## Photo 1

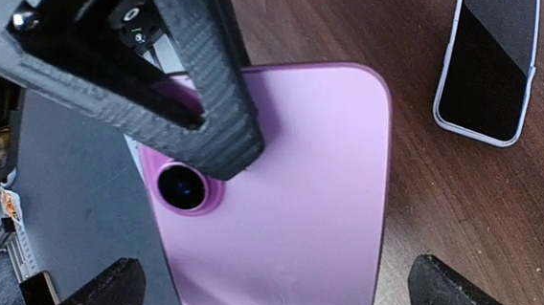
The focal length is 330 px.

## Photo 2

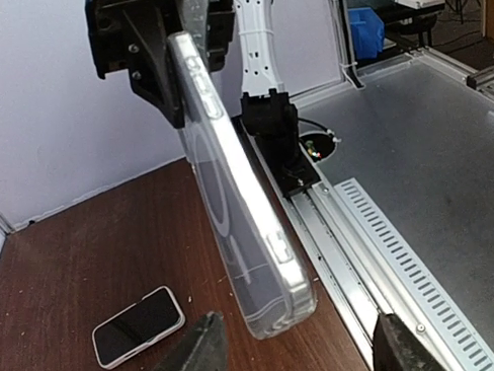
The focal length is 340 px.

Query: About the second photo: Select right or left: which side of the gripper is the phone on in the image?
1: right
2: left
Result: 2
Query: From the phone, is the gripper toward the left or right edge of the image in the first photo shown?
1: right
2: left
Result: 2
